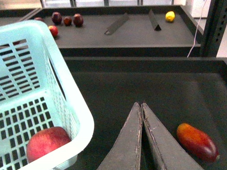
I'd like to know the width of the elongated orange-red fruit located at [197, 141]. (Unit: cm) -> Around 6.8 cm
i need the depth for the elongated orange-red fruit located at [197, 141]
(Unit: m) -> Around 0.471 m
